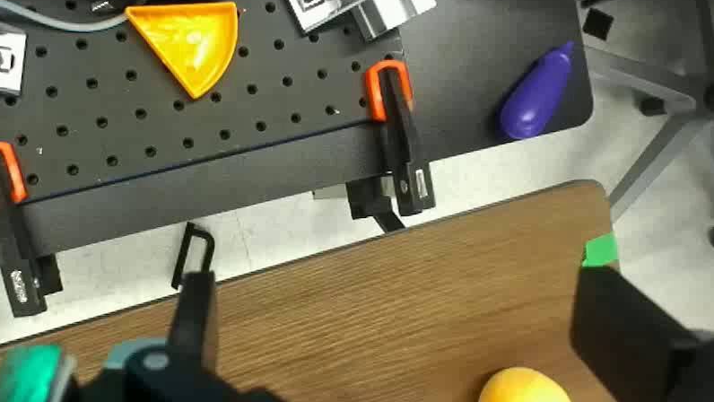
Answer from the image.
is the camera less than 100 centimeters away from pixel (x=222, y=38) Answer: Yep.
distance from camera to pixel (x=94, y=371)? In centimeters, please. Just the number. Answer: 44.2
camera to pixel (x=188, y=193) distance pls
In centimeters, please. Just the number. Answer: 46.6
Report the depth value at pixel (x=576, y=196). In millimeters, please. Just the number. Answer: 567
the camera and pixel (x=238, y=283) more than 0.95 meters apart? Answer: Nope.
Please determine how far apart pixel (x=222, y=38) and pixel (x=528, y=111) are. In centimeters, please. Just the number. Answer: 24.3
